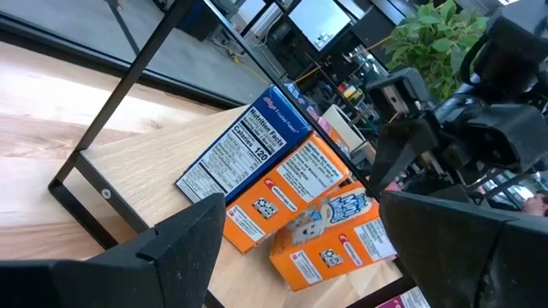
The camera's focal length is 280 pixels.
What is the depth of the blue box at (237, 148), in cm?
20.6
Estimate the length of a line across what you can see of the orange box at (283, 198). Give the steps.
Actual span ≈ 4.0 cm
Edge pixels: (264, 176), (297, 215)
Apparent span = √((297 - 264)² + (215 - 176)²) = 51 px
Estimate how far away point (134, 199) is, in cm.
19.9
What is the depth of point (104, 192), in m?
0.19
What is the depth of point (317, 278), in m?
0.24
